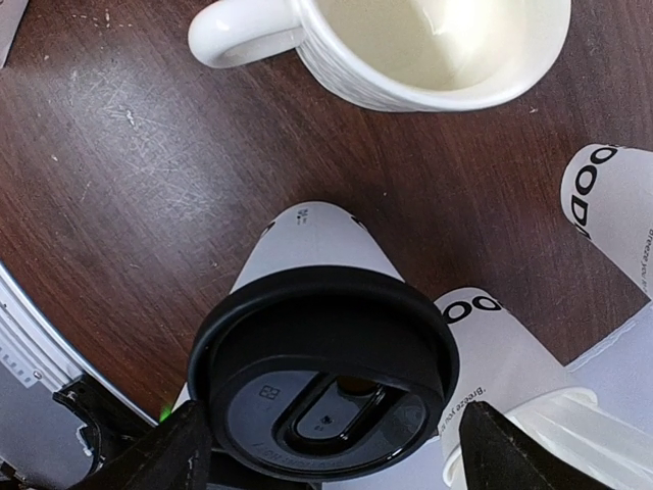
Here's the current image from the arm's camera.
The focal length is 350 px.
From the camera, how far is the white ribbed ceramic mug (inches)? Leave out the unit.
6.1
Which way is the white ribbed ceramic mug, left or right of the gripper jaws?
right
